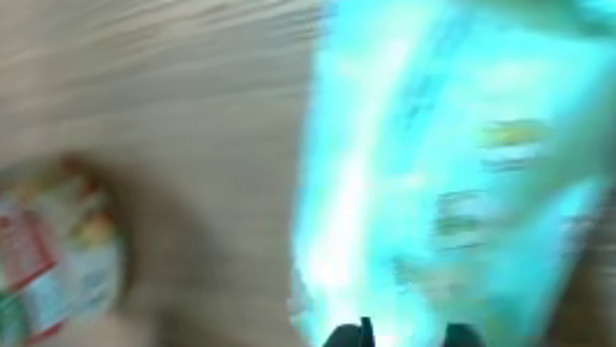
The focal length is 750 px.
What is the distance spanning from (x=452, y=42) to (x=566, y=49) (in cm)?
2.0

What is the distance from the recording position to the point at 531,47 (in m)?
0.122

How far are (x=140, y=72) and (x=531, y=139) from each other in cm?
15.9

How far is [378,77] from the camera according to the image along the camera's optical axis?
0.140 metres

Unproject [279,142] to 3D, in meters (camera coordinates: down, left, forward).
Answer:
(-0.009, 0.007, 0.215)

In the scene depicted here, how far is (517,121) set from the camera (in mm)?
127

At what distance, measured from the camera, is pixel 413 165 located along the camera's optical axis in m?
0.139

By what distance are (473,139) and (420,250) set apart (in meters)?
0.025

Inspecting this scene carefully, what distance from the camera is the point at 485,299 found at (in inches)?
5.67

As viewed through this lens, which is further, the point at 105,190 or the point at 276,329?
the point at 105,190

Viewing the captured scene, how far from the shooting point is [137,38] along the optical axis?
0.248m

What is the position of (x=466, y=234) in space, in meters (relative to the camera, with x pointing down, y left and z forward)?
(0.011, -0.030, 0.138)

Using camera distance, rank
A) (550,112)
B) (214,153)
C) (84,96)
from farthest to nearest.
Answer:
(84,96) > (214,153) > (550,112)

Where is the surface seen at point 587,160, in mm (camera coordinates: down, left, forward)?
(-2, -50, 130)

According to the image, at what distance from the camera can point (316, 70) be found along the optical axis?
0.196 metres

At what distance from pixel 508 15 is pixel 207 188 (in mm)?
142

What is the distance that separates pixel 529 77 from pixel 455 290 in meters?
0.044

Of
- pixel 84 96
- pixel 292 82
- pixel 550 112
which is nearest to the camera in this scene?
pixel 550 112

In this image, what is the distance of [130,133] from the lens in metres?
0.268

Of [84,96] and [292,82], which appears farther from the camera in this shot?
[84,96]

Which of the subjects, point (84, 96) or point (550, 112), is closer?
point (550, 112)

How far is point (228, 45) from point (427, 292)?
0.104 metres

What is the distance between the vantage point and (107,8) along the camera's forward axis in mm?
256
